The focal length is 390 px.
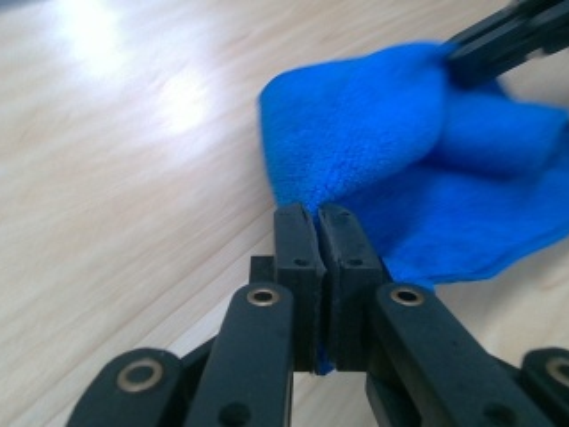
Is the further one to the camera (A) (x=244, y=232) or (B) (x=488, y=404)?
(A) (x=244, y=232)

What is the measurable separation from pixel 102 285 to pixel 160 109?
13.7 centimetres

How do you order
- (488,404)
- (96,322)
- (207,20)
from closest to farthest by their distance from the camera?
(488,404) < (96,322) < (207,20)

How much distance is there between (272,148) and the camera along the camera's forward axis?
166mm

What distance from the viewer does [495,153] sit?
203mm

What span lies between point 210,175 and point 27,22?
10.23 inches

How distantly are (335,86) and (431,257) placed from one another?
0.310ft

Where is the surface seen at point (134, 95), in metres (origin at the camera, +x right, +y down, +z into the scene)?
(-0.108, -0.085, 0.272)

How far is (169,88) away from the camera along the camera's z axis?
0.921ft

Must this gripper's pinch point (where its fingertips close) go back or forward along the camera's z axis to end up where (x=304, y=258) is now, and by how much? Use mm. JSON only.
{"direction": "back", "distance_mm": 30}

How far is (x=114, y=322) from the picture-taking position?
0.165 meters

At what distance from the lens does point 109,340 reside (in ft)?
0.527

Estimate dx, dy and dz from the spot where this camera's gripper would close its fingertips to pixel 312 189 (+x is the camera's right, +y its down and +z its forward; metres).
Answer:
(0.005, -0.017, 0.033)

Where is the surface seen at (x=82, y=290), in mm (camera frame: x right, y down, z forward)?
(-93, 36, 174)

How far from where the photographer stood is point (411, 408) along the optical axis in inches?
2.57

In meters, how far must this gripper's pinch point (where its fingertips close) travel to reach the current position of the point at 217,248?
0.090

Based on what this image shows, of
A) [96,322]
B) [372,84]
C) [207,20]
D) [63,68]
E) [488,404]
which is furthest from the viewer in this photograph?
[207,20]

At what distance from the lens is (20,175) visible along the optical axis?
0.711ft

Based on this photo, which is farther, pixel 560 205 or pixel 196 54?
pixel 196 54

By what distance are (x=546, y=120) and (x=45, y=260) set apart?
26.2 centimetres

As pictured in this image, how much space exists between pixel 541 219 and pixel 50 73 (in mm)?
341

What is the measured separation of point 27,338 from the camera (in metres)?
0.158

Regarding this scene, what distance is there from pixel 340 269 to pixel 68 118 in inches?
9.62

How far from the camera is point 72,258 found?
0.605 feet

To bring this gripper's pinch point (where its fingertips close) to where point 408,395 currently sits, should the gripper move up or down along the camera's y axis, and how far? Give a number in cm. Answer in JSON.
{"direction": "down", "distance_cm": 2.4}

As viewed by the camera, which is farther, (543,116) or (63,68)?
(63,68)

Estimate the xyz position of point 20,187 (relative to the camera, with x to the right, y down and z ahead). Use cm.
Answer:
(-14.9, -1.5, 21.1)
